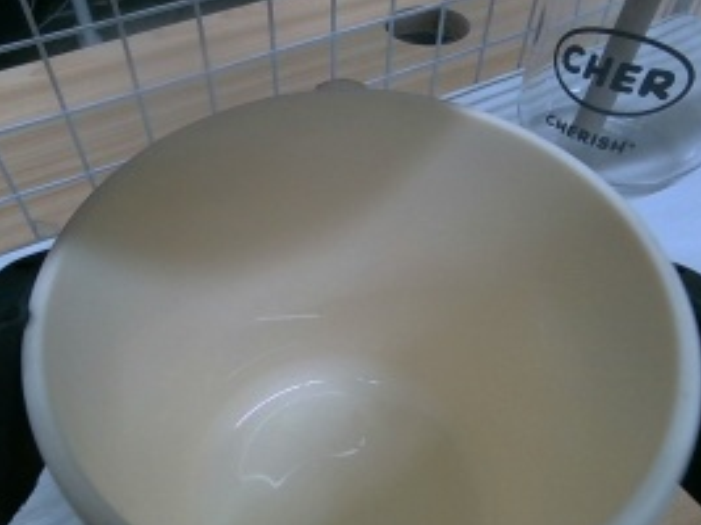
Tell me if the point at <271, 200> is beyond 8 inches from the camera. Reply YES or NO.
NO

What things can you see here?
cream container, clear container with black lettering, wire grid, wooden surface

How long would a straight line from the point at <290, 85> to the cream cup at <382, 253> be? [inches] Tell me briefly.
Best guess: 7.9 inches.

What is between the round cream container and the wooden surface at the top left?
a wire grid

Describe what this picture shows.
A close view down into a round cream-coloured container, with a clear printed container and a wire grid behind it.

